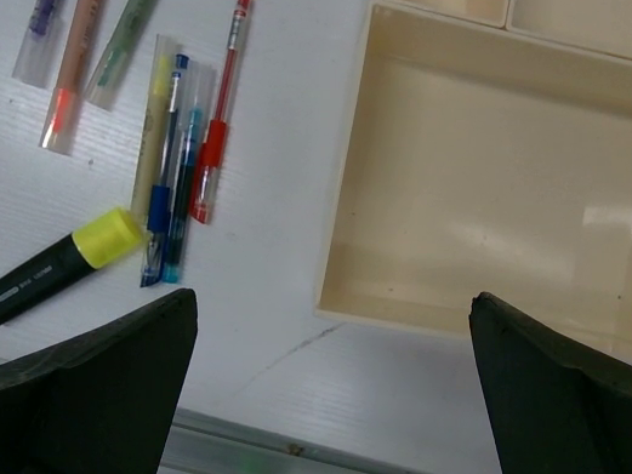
Q1. In the direction the gripper is pointing, how far off is the red pen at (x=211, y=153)?
A1. About 154 mm.

Q2. My fingers vs the red pen: how far apart, left to right?
A2. Left: 83 mm.

Q3. Is the purple highlighter left or right of the robot hand?
A3. Left.

